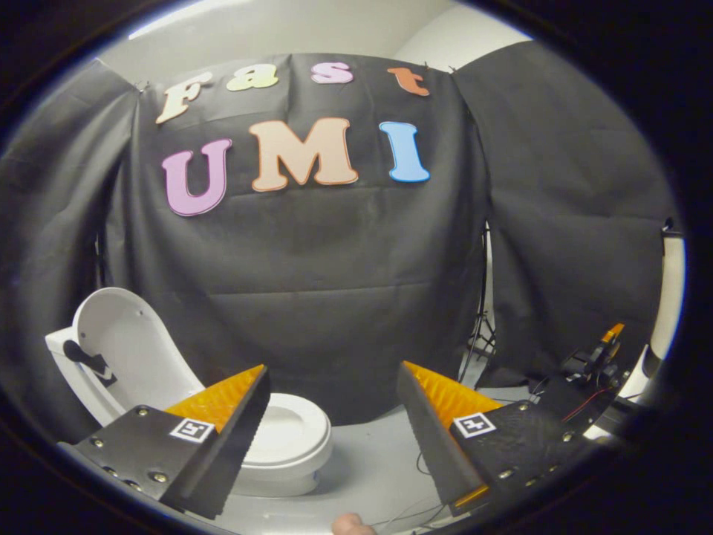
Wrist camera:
Checking: how far is the spot at pixel (334, 114) from the spot at pixel (469, 237)?
Options: 224 millimeters | 409 millimeters | 748 millimeters
Answer: 748 millimeters
how far away is the spot at pixel (432, 320) from the camera in this shot
Options: 1880 millimeters | 4067 millimeters | 869 millimeters | 8799 millimeters
Answer: 869 millimeters
The spot at pixel (401, 194) — depth?
Options: 818 millimeters | 1217 millimeters
Answer: 818 millimeters
Estimate the distance between the camera and the spot at pixel (328, 449).
Options: 111 millimeters | 59 millimeters | 208 millimeters | 391 millimeters
Answer: 391 millimeters
Looking at this photo, what's the depth of the spot at pixel (448, 350)?
Options: 969 millimeters | 133 millimeters | 500 millimeters | 258 millimeters
Answer: 969 millimeters
